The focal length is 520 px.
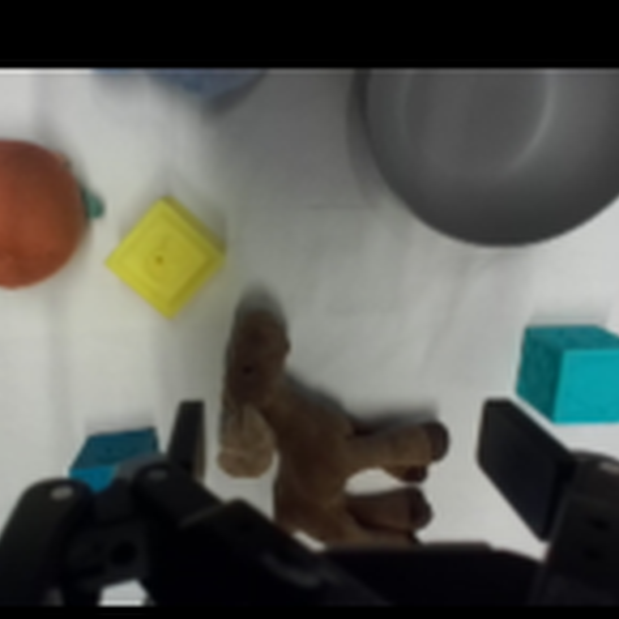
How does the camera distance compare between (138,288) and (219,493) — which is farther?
(219,493)

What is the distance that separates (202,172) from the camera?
1.190ft

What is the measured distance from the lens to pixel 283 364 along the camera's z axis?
0.38 metres

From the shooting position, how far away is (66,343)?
38.0 centimetres

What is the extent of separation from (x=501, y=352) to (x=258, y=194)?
0.23m

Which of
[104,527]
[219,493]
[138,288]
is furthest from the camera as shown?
[219,493]

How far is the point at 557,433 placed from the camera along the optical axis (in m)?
0.45

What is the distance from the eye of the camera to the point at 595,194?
1.125 feet

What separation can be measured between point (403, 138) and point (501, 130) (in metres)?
0.07

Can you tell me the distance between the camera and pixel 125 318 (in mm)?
381

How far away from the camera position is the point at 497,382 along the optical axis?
42.8cm

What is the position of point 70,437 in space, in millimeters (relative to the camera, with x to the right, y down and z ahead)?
(-196, 105, 399)

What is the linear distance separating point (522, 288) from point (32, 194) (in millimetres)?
347

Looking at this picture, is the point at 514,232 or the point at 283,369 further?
the point at 283,369

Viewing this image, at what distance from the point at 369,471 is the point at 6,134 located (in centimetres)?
37.4

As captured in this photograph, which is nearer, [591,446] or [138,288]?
[138,288]

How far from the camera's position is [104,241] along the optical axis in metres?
0.36

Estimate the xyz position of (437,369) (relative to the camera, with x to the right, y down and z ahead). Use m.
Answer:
(0.100, 0.048, 0.419)

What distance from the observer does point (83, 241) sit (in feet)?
1.19

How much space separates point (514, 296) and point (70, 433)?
365mm

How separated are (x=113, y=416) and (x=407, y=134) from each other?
0.30 m

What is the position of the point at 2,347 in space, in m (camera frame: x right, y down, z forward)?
(-0.237, 0.029, 0.375)

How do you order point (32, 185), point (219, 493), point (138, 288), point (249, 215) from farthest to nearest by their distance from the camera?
point (219, 493)
point (249, 215)
point (138, 288)
point (32, 185)
